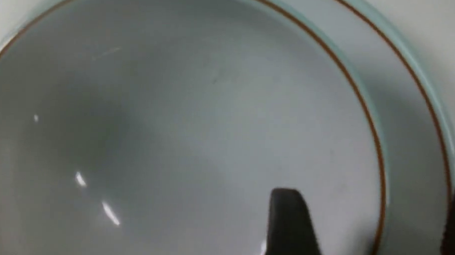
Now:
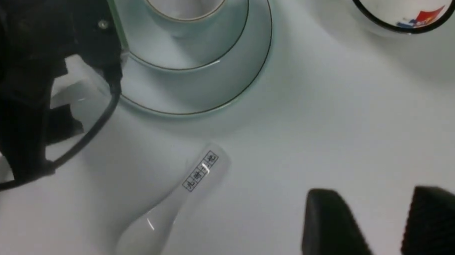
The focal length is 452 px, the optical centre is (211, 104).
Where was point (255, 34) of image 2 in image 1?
[402, 188]
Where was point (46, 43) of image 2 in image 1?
moved
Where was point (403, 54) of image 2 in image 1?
out of view
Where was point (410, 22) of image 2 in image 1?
out of view
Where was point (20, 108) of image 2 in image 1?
moved
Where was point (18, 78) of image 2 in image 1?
moved
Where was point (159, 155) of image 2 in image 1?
out of view
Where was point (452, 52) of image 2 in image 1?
out of view
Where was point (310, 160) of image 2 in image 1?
out of view
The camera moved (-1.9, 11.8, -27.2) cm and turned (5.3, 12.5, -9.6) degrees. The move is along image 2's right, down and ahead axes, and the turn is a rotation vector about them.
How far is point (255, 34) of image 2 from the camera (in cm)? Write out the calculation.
In image 1: (402, 188)
Lens distortion: small
Without the rotation = (402, 188) rotated by (-5.3, -12.5, 9.6) degrees = (278, 247)
Shift in y = 247 − 34 = 213 px
Pixels from centre = 247 − 104 = 143 px
Depth = (focal length × move down − pixels from centre × move ahead) ÷ shift = (452 × 11.8 − 143 × (-27.2)) ÷ 213 = (5333.6 − (-3889.6)) ÷ 213 = 9223.2 ÷ 213 = 43.3 cm
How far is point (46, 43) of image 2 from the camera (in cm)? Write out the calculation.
In image 1: it moved, so can't triangulate
Estimated depth ≈ 25.4 cm
